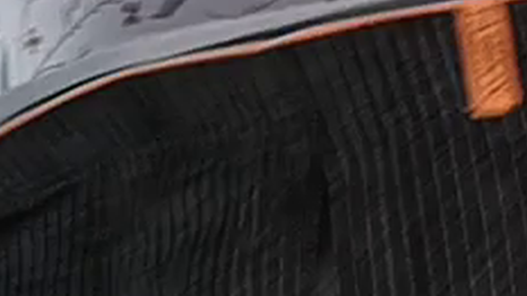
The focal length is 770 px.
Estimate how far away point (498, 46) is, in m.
0.175
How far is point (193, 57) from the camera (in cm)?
21.0
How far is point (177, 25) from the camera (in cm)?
30.9
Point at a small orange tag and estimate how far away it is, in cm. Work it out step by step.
Location: (487, 53)
Endpoints: (479, 3), (497, 117)
Size in pixels = sqrt((497 - 479)^2 + (117 - 3)^2) = 115 px
Actual size: about 2.8 cm
Depth = focal length * actual size / size in pixels = 770 * 2.8 / 115 = 18.7 cm
